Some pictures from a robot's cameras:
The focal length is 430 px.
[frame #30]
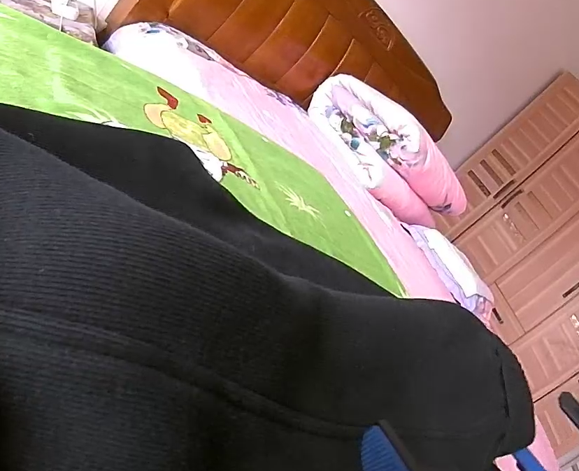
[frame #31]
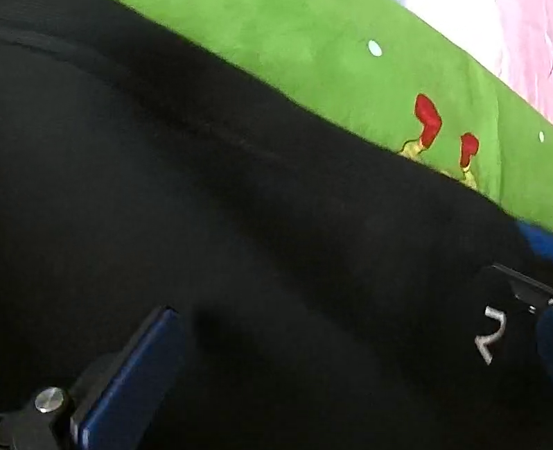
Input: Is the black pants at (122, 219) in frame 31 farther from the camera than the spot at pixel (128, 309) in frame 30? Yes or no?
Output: yes
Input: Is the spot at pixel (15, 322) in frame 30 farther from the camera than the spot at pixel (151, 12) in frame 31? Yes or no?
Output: no
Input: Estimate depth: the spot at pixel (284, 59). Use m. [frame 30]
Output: 1.6
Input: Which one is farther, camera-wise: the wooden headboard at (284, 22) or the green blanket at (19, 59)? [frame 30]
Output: wooden headboard
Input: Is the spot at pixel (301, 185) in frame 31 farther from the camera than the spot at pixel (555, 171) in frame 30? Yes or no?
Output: no
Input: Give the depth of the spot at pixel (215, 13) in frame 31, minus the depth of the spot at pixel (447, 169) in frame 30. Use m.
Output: -1.5
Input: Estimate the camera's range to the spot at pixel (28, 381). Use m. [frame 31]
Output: 0.1
